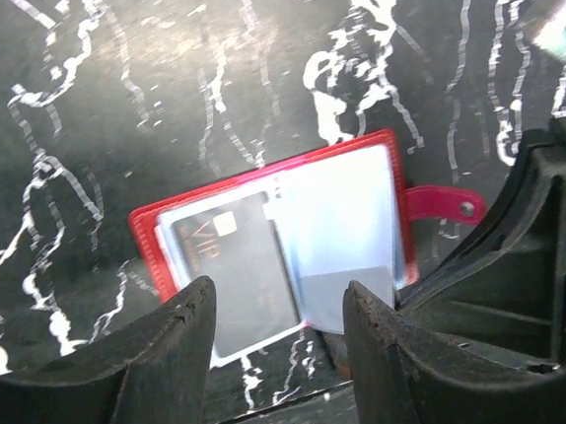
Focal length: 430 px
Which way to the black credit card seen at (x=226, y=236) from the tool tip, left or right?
left
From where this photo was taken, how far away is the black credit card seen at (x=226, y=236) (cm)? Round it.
roughly 23 centimetres
